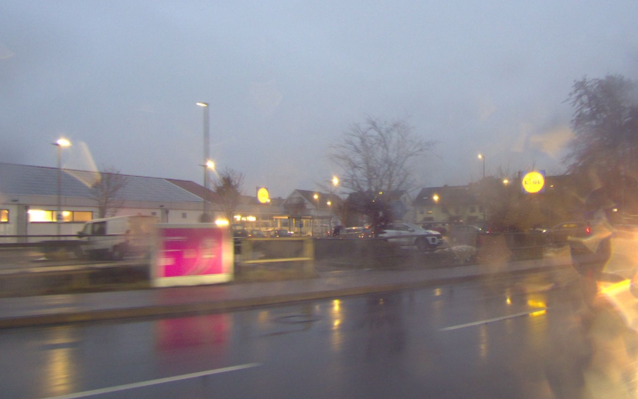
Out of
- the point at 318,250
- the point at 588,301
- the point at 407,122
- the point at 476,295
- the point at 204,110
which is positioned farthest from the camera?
the point at 407,122

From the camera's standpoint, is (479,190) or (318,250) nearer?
(318,250)

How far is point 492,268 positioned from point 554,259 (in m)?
4.78

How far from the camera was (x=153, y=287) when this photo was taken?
1018cm

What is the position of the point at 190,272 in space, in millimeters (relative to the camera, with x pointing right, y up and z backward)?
(-3025, -1654, -10924)

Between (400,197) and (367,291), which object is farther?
(400,197)

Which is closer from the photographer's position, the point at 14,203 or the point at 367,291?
the point at 367,291

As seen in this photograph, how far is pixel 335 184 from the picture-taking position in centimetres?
2249

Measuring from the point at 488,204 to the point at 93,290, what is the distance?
2941 cm

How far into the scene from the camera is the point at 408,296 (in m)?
14.6

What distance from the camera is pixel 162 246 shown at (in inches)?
419

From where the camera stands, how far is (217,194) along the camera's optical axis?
118 feet

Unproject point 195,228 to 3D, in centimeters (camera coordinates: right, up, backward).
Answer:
(-294, -68, -1102)

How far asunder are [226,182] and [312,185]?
50.9 ft

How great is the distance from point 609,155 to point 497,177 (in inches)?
747

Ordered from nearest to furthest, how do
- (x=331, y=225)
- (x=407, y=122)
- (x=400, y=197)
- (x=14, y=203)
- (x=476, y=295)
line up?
(x=400, y=197)
(x=476, y=295)
(x=407, y=122)
(x=14, y=203)
(x=331, y=225)

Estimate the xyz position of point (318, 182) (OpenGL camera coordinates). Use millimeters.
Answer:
(-33, 805, -22864)

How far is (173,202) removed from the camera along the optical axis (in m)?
46.4

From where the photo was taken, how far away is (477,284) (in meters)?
17.3

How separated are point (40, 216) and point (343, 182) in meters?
26.8

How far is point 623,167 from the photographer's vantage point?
4965 centimetres

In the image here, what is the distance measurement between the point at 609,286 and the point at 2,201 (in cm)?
3877

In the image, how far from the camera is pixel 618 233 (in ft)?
114
